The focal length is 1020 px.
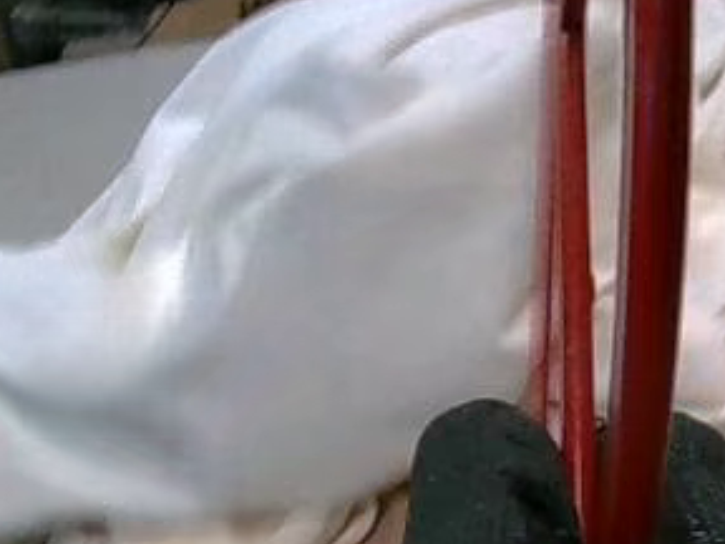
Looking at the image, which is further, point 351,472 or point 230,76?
point 230,76

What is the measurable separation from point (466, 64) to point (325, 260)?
68 mm

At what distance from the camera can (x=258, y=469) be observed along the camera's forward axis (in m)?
0.283

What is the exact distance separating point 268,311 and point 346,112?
0.057 meters

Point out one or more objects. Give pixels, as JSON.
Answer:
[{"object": "red wire", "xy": [618, 250]}]

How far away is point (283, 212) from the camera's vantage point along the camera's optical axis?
27.4 cm

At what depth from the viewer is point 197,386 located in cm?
27.7

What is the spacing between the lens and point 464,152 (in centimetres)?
27.2

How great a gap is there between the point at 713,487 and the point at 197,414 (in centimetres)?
22.1

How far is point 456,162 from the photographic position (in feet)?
0.891

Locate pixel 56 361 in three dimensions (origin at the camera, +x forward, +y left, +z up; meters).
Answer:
(0.309, 0.087, -0.027)

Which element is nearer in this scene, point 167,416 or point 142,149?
point 167,416

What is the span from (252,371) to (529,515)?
0.679 feet

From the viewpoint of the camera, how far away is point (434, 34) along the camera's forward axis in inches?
12.10

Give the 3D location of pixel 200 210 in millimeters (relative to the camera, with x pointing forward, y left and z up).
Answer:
(306, 45, 16)

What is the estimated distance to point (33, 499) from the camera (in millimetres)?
305

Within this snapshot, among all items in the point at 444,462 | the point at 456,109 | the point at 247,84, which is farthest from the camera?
the point at 247,84

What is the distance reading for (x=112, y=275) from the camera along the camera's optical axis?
326 millimetres
